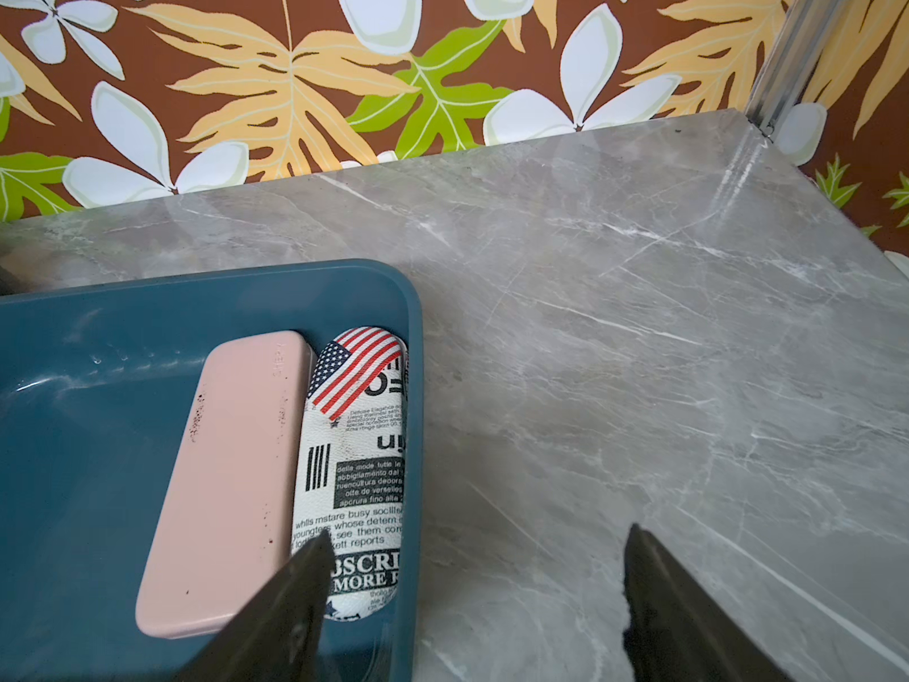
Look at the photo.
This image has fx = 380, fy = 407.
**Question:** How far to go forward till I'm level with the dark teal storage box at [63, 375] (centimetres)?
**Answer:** 18.8 centimetres

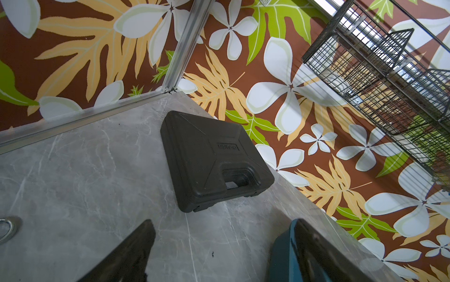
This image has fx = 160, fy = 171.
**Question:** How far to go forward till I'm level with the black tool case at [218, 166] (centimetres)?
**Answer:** 17.5 centimetres

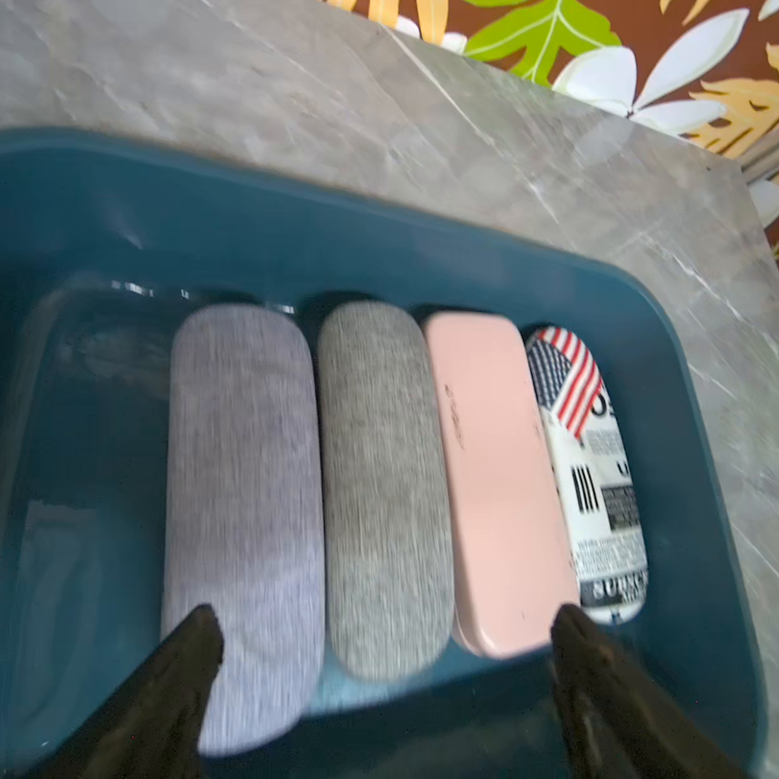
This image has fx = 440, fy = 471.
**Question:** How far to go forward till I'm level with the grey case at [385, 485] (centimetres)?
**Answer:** 9.0 centimetres

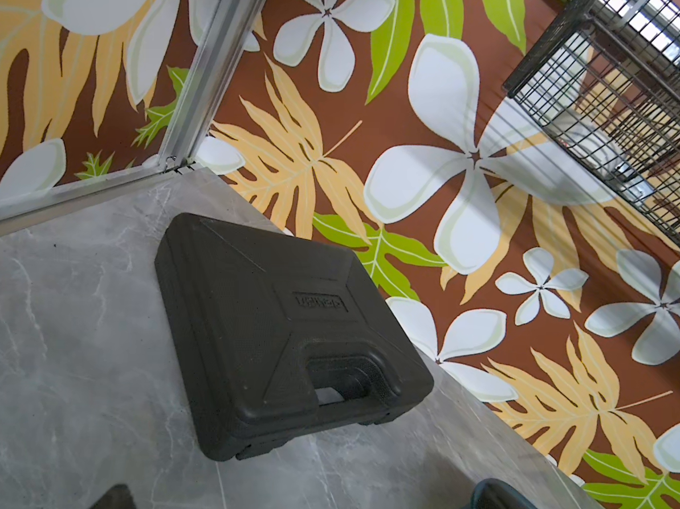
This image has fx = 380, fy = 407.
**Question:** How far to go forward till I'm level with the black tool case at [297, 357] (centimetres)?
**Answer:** 17.0 centimetres

